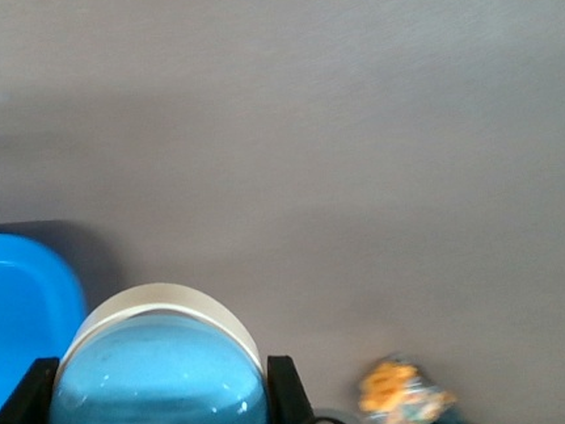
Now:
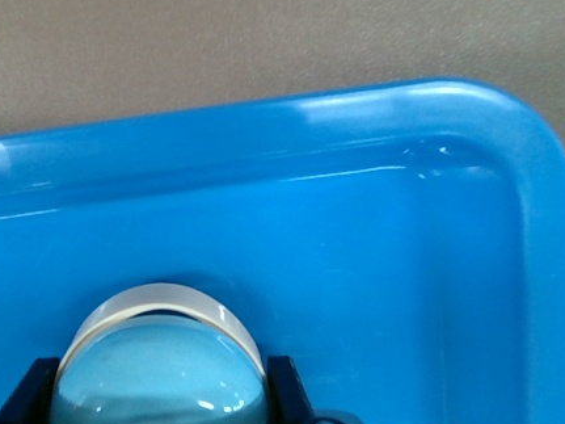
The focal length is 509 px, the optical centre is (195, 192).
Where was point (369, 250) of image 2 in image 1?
[13, 310]
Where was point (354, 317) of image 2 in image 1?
[8, 348]
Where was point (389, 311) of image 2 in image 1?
[28, 345]
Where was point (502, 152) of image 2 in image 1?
[36, 274]
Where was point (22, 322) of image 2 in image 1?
out of view
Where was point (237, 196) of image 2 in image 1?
out of view
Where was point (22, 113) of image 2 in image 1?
out of view
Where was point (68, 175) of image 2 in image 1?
out of view
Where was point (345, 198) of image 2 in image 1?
out of view
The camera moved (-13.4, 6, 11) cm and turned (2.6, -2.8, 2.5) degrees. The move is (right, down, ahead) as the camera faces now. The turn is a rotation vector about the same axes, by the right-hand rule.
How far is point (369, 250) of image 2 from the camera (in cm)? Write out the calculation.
In image 1: (13, 310)
Lens distortion: small
Without the rotation = (13, 310) rotated by (-2.6, 2.8, -2.5) degrees = (44, 340)
Parallax in x = 44 - 369 = -325 px
Pixels from centre = 44 - 195 = -151 px
Depth = (focal length · move right - pixels from centre · move ahead) / parallax = (509 · (-13.4) - (-151) · 11) / (-325) = (-6820.6 - (-1661)) / (-325) = -5159.6 / (-325) = 15.9 cm
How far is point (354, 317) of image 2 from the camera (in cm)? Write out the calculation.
In image 1: (8, 348)
Lens distortion: small
Without the rotation = (8, 348) rotated by (-2.6, 2.8, -2.5) degrees = (41, 378)
Parallax in x = 41 - 354 = -313 px
Pixels from centre = 41 - 195 = -154 px
Depth = (focal length · move right - pixels from centre · move ahead) / parallax = (509 · (-13.4) - (-154) · 11) / (-313) = (-6820.6 - (-1694)) / (-313) = -5126.6 / (-313) = 16.4 cm
